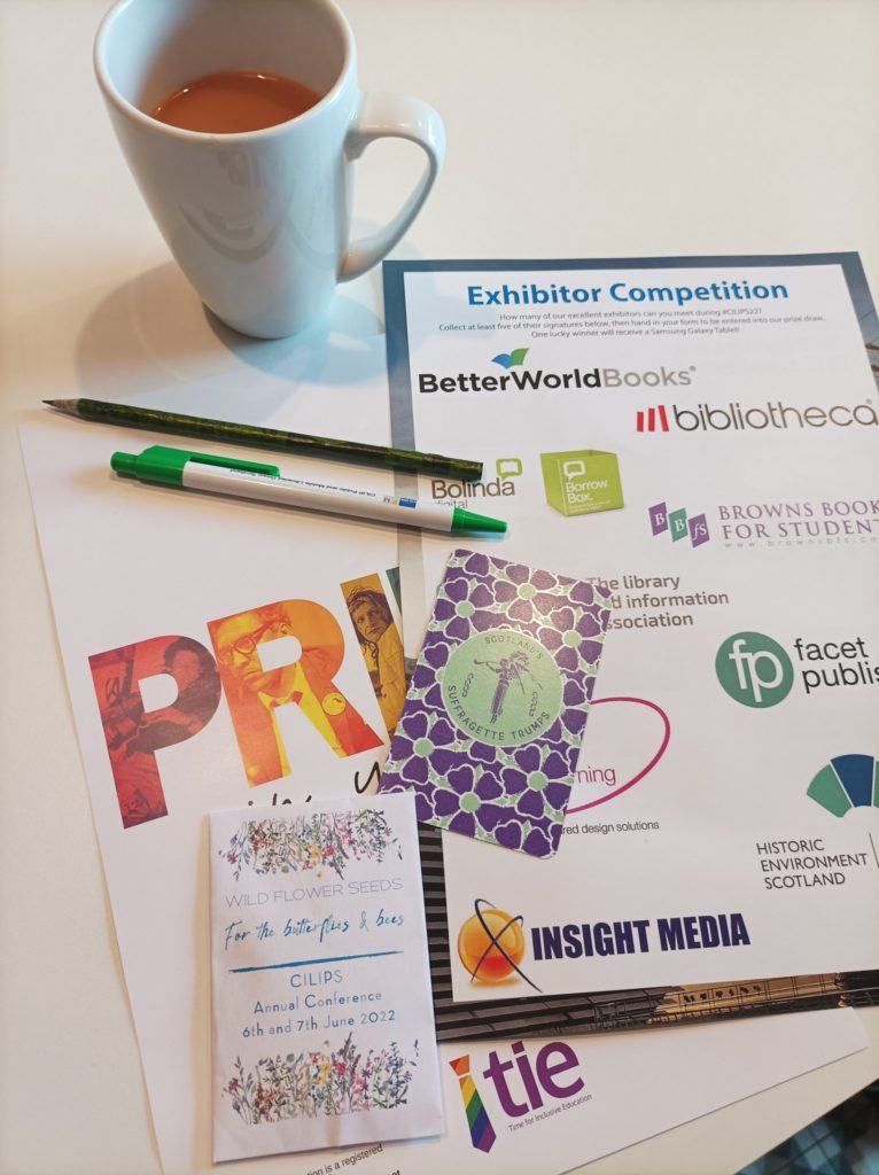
Input: Does the purple patterned card appear closer to the camera than the point at (x=75, y=218) in this picture? (yes/no)
Output: yes
Input: Please report the distance between the lens and the green pen clip. In cm, please. Leave out the unit.
Output: 45.4
Input: What's the z-distance of the point at (x=871, y=589) from the camera (cm)? Leave out the unit.
Output: 45.6
Input: What's the spatial distance between the purple patterned card at pixel (x=499, y=701) and the point at (x=554, y=378) (cm)? Leave out the unit.
Output: 13.1
Input: does the point at (x=554, y=378) exceed 60 cm in distance from the camera
(yes/no)
Output: no
Input: depth of the point at (x=200, y=388)
In cm, please. Leave out the unit.
Output: 47.6
